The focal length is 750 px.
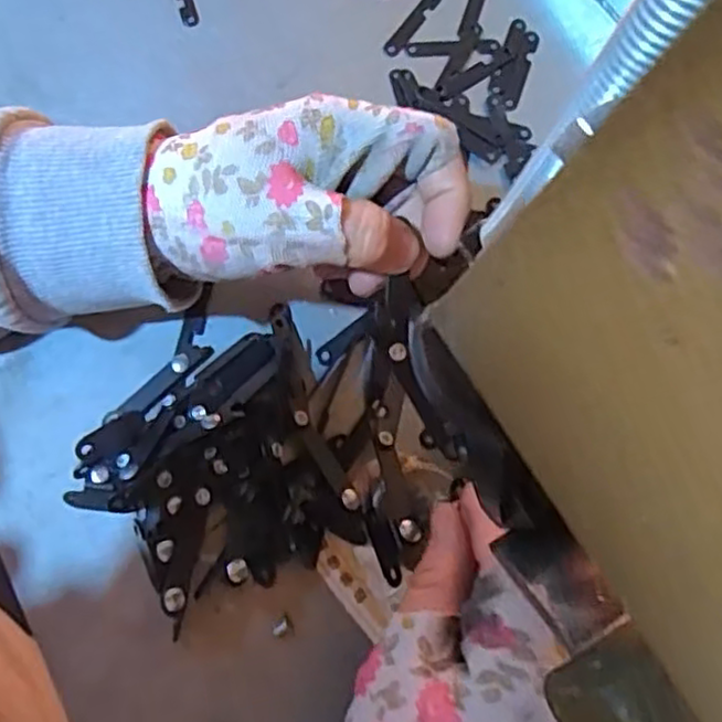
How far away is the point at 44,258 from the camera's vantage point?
249mm

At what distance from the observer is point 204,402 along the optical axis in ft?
1.027

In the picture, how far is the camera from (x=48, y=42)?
0.349 m

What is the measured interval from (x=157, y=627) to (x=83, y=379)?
0.102 metres

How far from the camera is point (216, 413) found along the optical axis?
0.310 meters

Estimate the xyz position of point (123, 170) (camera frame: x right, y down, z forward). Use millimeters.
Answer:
(-82, -65, 241)

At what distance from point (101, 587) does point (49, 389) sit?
0.270 ft

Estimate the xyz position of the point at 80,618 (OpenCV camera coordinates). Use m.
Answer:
(-0.110, 0.097, 0.295)

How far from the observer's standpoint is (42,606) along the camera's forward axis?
0.294 meters

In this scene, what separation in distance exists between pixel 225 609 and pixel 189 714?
0.124 ft

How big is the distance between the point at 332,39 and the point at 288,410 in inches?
8.10

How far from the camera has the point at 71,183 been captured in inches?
9.45

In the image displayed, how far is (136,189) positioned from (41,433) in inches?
4.90

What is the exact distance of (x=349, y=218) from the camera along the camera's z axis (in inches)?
9.37

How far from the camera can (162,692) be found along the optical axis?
29.9cm

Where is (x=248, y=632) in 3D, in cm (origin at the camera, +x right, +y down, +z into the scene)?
(-4.7, 10.3, 31.0)

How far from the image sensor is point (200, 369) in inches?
12.75
